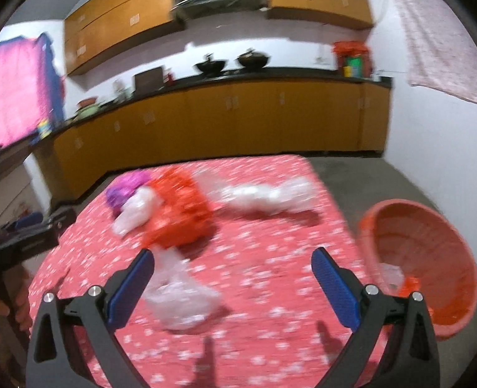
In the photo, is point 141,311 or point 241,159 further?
point 241,159

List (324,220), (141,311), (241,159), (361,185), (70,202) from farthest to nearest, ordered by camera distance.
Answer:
(70,202)
(361,185)
(241,159)
(324,220)
(141,311)

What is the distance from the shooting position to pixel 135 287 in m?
0.076

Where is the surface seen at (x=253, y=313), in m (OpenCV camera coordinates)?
(0.016, 0.118, 0.162)

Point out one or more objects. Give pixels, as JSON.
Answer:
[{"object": "basket", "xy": [421, 265]}]

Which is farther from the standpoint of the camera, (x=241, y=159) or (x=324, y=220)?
(x=241, y=159)

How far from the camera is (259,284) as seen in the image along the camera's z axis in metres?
0.193

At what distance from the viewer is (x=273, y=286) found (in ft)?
0.616

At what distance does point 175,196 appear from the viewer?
0.902 feet

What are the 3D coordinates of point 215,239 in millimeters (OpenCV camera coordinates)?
(-32, 63, 260)

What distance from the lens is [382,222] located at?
0.281m

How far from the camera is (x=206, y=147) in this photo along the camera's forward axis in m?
1.676

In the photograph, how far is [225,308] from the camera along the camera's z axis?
17.1 cm

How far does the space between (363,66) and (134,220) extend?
89.25 inches

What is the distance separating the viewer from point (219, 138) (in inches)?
64.05

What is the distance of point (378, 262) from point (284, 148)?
1556mm

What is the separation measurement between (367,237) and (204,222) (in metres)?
0.226

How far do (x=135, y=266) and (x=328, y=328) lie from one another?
6.87 inches
